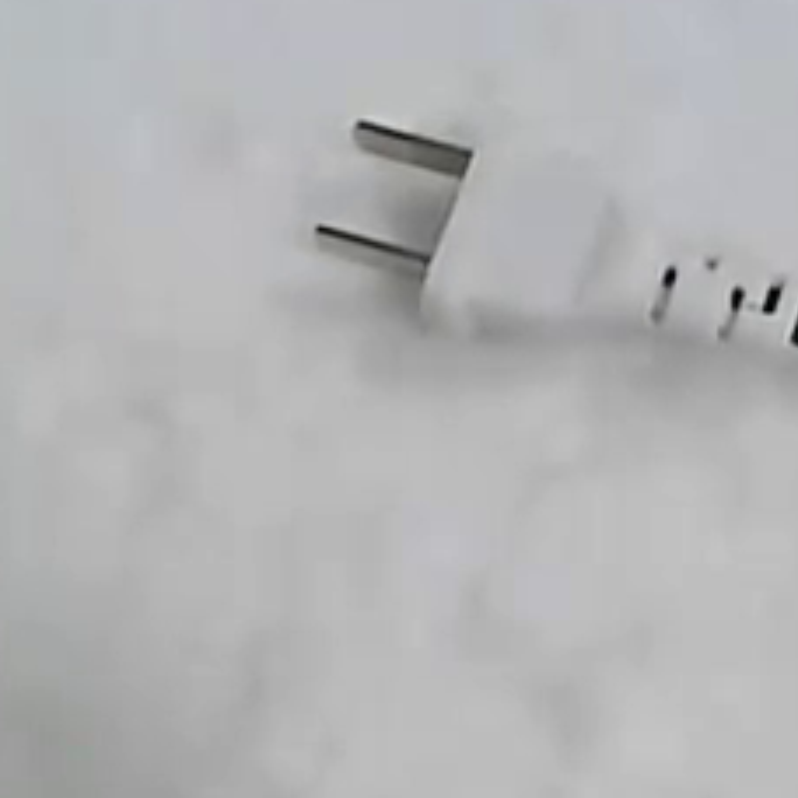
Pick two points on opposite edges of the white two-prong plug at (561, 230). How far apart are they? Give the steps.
True size ≈ 1.6 cm
Endpoints: (545, 326), (573, 160)
Size in the image = √((573 − 545)² + (326 − 160)²) = 168 px
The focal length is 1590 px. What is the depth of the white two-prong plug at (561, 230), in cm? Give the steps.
Depth = focal length × true size ÷ size in the image = 1590 × 1.6 ÷ 168 = 15.1 cm
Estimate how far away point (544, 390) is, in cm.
15.9
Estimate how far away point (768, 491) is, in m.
0.156
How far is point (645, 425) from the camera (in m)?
0.158
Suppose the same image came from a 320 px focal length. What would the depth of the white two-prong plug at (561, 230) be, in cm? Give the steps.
Depth = focal length × true size ÷ size in the image = 320 × 1.6 ÷ 168 = 3.0 cm
